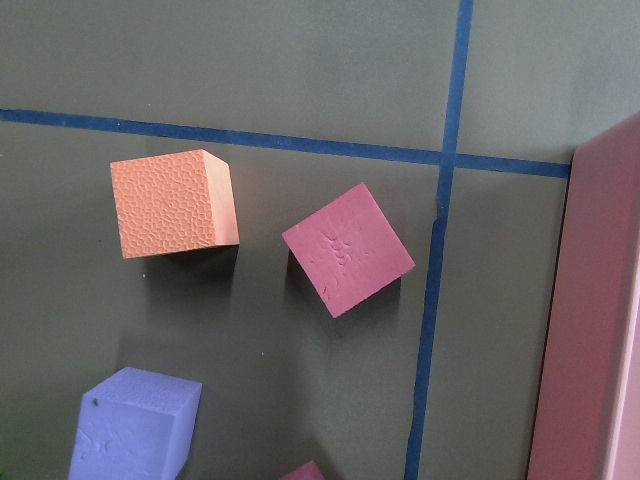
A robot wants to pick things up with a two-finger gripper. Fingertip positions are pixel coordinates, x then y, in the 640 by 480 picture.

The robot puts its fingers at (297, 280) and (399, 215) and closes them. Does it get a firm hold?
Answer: Yes

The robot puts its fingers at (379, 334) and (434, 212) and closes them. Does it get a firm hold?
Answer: No

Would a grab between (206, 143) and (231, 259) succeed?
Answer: Yes

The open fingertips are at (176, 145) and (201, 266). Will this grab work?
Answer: Yes

